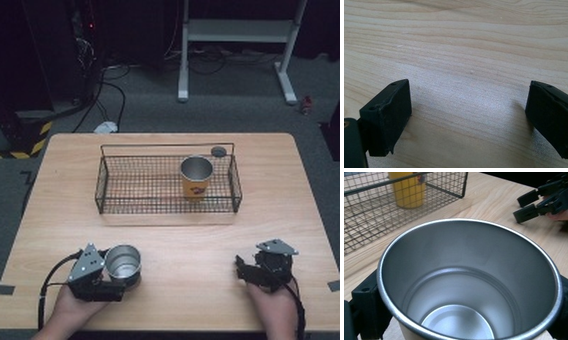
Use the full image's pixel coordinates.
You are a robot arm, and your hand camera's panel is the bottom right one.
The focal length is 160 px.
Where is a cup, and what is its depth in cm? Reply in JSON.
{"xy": [469, 289], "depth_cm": 11.9}
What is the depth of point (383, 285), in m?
0.060
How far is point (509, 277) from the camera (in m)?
0.094
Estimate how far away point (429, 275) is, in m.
0.104
